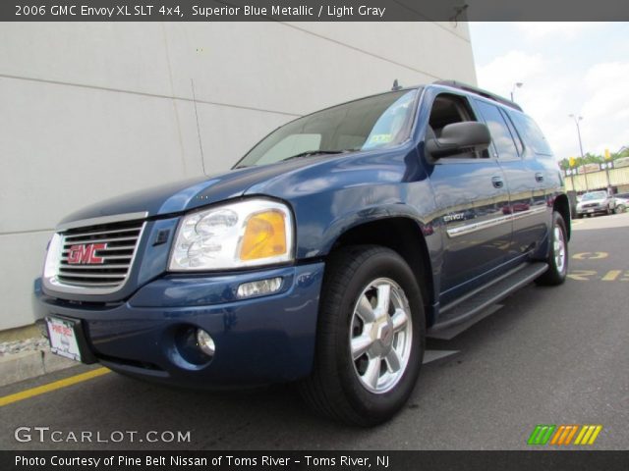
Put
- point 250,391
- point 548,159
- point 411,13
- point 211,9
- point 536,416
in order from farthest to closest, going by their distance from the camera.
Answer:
point 411,13, point 211,9, point 548,159, point 536,416, point 250,391

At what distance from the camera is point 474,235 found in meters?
2.76

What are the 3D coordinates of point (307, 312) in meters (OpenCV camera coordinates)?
(-0.03, 0.30, 1.70)

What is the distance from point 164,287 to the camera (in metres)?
1.65

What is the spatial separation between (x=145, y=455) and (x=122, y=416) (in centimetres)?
49

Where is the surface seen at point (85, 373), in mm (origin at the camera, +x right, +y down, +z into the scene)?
(-1689, 1017, 3270)

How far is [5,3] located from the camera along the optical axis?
4.75m

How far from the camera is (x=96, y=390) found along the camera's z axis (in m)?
2.82

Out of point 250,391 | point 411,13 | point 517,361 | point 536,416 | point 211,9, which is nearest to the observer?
point 250,391

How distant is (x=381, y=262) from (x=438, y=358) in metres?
1.18

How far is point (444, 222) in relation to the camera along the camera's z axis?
2473mm

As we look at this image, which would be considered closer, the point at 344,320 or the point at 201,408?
the point at 344,320

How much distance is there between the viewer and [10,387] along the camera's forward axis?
3189mm

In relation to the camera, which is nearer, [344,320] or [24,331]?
[344,320]

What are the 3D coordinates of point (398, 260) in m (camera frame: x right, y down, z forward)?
(0.41, 0.12, 2.16)

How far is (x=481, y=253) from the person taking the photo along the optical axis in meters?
2.88

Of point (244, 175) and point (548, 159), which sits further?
point (548, 159)

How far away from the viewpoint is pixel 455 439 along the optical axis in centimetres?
192

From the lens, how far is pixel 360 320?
6.73ft

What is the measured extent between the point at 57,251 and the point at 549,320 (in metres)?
3.48

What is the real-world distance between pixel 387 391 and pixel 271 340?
0.75 meters

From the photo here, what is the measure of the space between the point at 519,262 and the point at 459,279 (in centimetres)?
129

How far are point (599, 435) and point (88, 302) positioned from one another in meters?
2.24
